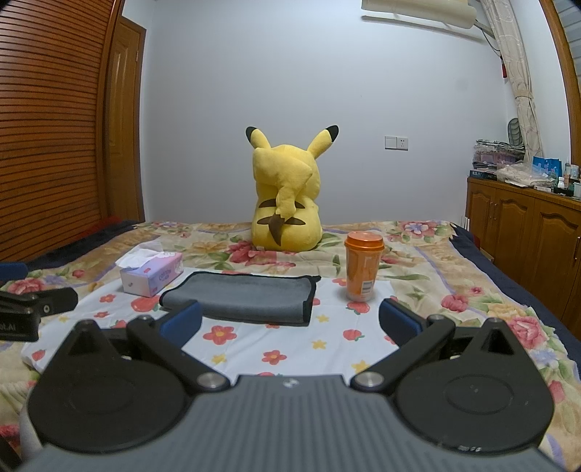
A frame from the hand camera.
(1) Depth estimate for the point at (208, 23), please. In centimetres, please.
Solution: 153.8 cm.
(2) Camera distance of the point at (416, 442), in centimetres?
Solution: 3.5 cm.
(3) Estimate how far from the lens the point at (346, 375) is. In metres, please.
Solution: 0.336 m.
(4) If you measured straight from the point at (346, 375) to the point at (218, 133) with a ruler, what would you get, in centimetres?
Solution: 186.1 cm.
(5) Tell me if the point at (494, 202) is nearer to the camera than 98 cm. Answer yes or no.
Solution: No.
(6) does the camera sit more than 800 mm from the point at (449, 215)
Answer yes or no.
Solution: Yes.
